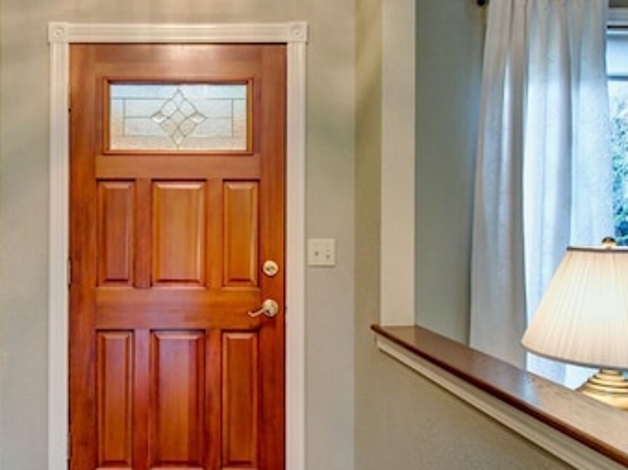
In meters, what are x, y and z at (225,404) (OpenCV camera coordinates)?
(-0.38, 0.71, 2.06)

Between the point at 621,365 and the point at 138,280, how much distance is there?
156 centimetres

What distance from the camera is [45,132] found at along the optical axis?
6.14 ft

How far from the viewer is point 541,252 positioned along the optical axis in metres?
2.43

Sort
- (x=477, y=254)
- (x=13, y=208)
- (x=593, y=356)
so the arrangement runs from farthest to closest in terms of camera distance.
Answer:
(x=477, y=254) > (x=13, y=208) > (x=593, y=356)

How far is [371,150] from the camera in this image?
1990 millimetres

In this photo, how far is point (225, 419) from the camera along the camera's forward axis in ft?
6.75

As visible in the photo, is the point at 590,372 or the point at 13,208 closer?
the point at 13,208

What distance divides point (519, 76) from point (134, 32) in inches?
65.7

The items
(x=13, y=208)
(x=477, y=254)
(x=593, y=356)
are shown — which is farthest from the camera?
(x=477, y=254)

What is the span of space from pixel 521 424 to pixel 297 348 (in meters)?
1.10

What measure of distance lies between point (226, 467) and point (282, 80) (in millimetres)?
1633

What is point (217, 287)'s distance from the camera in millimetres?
2043

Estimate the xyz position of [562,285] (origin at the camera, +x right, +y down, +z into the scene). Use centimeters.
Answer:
(63, 13, 151)

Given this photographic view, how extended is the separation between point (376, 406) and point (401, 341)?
38cm

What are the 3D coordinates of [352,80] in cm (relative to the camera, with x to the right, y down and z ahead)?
(14, -65, 216)

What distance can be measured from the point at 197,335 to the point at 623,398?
1.36 m

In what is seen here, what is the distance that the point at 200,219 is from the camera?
6.64 ft

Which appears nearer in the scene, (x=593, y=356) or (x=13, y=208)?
(x=593, y=356)

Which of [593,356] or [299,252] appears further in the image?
[299,252]

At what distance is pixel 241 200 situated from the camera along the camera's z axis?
206 cm

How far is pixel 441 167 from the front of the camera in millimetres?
2445

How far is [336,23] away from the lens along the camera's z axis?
2.15 metres
